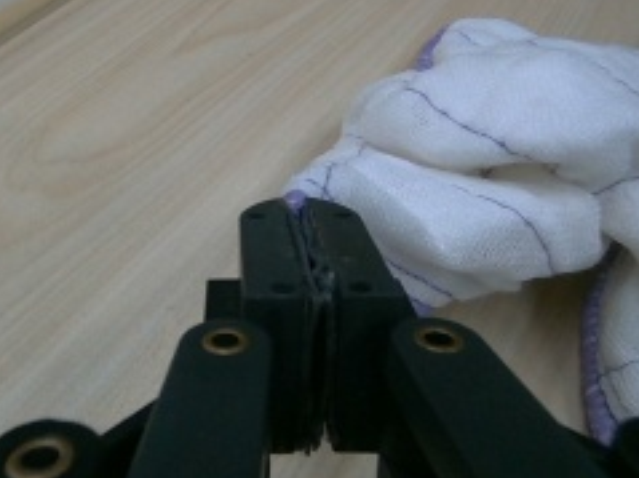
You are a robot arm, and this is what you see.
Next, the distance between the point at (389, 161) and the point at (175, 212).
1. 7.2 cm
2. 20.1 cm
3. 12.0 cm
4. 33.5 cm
1. 7.2 cm
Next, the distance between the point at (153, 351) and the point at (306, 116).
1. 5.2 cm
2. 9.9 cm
2. 9.9 cm
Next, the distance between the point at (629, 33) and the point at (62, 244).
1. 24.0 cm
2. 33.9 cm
1. 24.0 cm
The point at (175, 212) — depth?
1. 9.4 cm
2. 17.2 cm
2. 17.2 cm
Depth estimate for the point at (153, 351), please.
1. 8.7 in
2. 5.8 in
2. 5.8 in
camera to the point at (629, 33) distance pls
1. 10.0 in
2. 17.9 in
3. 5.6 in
1. 10.0 in
